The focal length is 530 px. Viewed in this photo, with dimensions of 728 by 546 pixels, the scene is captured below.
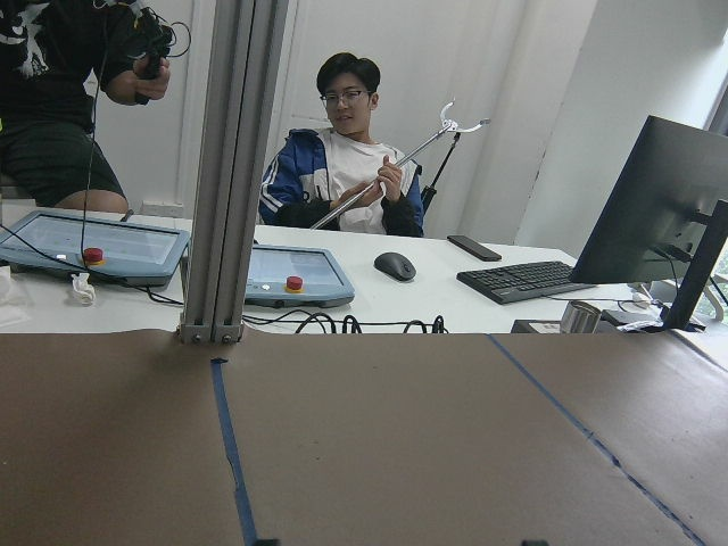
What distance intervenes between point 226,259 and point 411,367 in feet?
0.851

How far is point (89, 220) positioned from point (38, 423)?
68.8 centimetres

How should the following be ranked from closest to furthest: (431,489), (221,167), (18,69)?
1. (431,489)
2. (221,167)
3. (18,69)

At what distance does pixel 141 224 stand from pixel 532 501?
0.904 metres

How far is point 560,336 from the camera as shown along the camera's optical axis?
84.0 cm

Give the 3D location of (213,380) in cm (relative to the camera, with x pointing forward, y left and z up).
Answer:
(54.6, 15.6, -10.8)

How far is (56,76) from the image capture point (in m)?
1.359

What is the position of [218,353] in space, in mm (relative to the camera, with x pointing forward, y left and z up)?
(590, 162, -86)

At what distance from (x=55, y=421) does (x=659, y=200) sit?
1.016 m

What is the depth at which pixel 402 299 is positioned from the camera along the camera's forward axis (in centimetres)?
108.5

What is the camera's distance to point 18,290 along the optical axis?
31.46 inches

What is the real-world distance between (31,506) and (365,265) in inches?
35.26

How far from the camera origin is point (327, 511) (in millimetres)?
426

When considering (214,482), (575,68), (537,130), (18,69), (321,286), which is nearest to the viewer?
(214,482)

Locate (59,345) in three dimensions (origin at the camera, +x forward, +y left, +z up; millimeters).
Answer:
(543, 313, -71)

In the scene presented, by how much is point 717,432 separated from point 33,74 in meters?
1.606

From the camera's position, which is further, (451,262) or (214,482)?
(451,262)

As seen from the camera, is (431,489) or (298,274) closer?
(431,489)

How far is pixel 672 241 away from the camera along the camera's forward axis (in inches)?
42.77

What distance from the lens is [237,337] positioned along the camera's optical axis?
60.5 centimetres

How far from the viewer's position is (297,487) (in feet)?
1.447

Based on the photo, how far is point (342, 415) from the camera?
0.540 m
